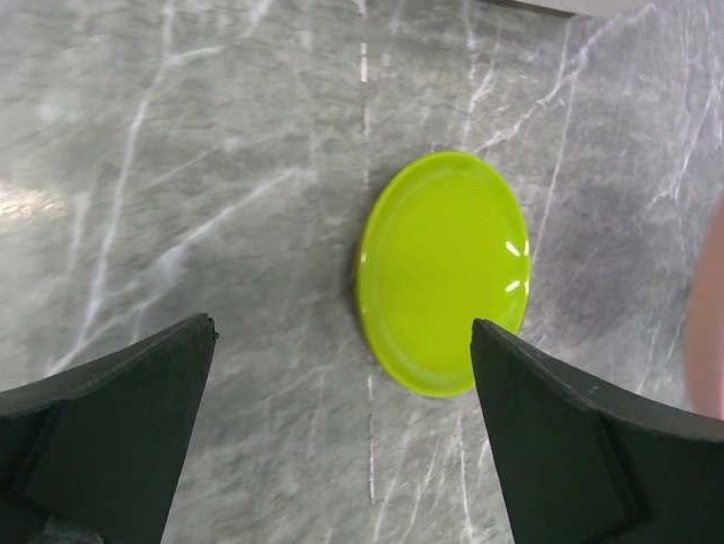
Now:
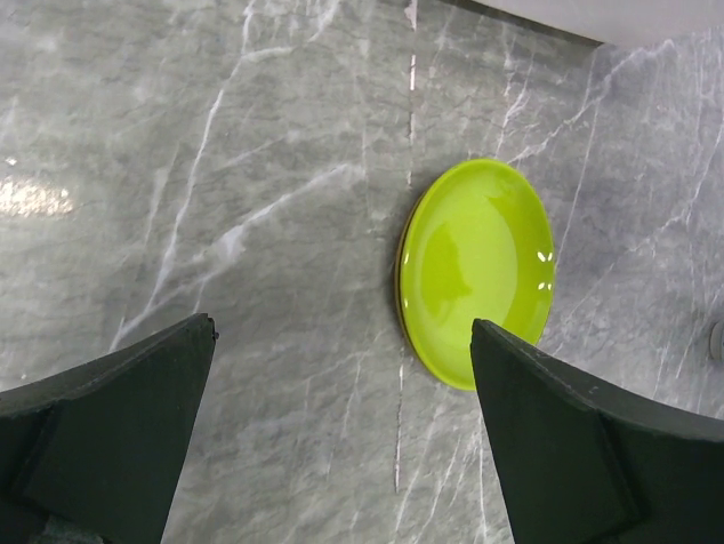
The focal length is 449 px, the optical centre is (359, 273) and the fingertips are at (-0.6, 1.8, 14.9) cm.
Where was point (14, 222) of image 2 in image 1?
out of view
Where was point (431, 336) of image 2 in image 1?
[397, 344]
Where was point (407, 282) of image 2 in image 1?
[366, 291]
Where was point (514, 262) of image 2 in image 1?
[485, 258]
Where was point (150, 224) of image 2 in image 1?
[73, 254]
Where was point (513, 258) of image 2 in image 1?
[484, 254]
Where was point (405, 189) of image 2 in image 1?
[363, 189]
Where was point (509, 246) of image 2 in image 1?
[479, 241]
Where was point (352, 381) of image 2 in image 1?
[316, 396]
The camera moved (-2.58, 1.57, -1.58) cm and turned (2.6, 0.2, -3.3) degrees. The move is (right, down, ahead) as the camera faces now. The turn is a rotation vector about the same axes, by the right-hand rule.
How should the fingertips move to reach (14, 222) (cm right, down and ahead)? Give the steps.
Same point in image 1: out of view, so can't triangulate
Estimated depth ≈ 17.7 cm
Right of the camera ≈ -13.8 cm
Down from the camera ≈ -2.1 cm
Offset = (right, down, depth) - fingertips = (-13.8, -2.1, 17.7) - (-0.6, 1.8, 14.9) = (-13.2, -3.9, 2.8) cm
Would closing now pinch that exact spot? no
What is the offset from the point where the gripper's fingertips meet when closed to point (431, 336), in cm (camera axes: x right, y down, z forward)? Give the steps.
Same point in image 1: (397, 344)
Lens distortion: small
Without the rotation = (397, 344) rotated by (-2.6, -0.2, 3.3) degrees = (391, 367)
Disparity in x = 391 - 431 = -40 px
Pixels from centre = 391 - 359 = 32 px
Depth = (focal length · move right - pixels from centre · move ahead) / disparity = (449 · (-2.58) - 32 · (-1.58)) / (-40) = (-1158.42 - (-50.56)) / (-40) = -1107.86 / (-40) = 27.7 cm
Right of the camera = (x - centre x) · depth / focal length = (431 - 359) · 27.7 / 449 = 4.4 cm
Down from the camera = (y - centre y) · depth / focal length = (336 - 273) · 27.7 / 449 = 3.9 cm
Offset = (right, down, depth) - fingertips = (4.4, 3.9, 27.7) - (-0.6, 1.8, 14.9) = (5.0, 2.1, 12.8) cm
Would closing now pinch that exact spot? no
